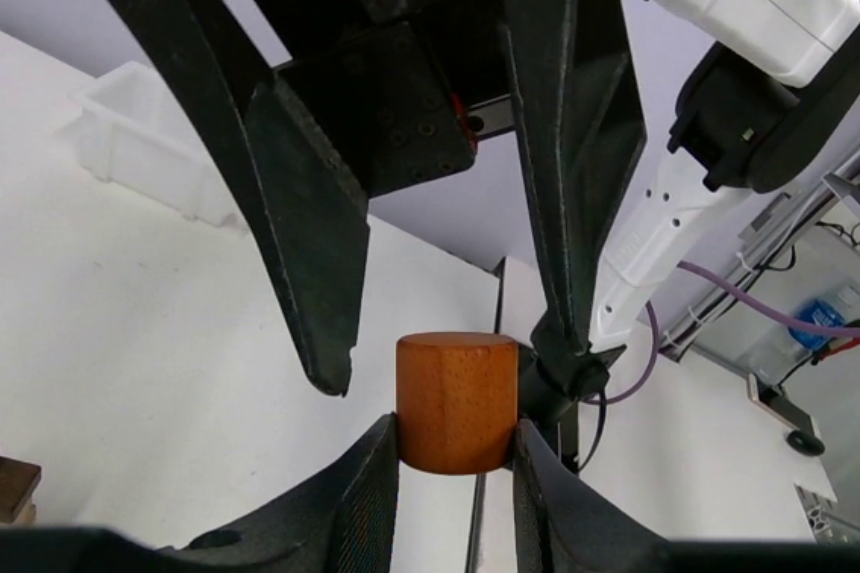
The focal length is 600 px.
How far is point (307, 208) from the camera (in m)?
0.159
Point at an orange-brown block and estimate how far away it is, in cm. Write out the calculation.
Position in the image: (455, 376)
Endpoints: (396, 403), (516, 403)
Size in the image = 516 − 396 = 120 px
Actual size ≈ 2.8 cm
Depth = focal length × actual size ÷ size in the image = 600 × 2.8 ÷ 120 = 14.0 cm
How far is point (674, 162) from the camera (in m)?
0.463
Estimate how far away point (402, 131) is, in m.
0.179
